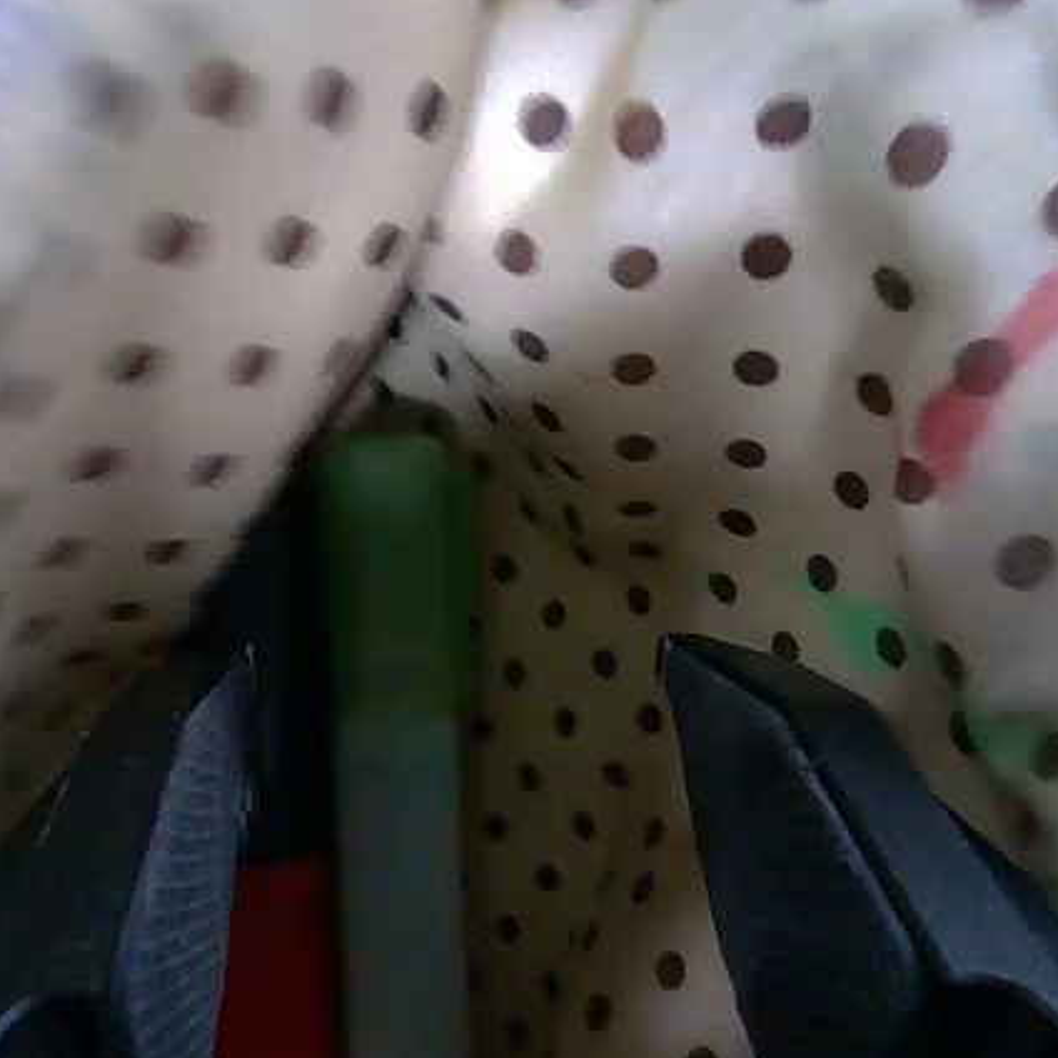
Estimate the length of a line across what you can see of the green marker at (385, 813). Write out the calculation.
True size ≈ 1.5 cm
Edge pixels: (339, 813), (461, 813)
Size in the image = 461 − 339 = 122 px
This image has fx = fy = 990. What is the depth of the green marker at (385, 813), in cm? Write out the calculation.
Depth = focal length × true size / size in the image = 990 × 1.5 / 122 = 12.2 cm
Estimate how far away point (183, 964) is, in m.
0.072
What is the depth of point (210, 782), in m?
0.086
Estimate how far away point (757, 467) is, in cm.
9.9
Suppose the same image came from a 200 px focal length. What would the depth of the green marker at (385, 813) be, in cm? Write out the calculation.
Depth = focal length × true size / size in the image = 200 × 1.5 / 122 = 2.5 cm
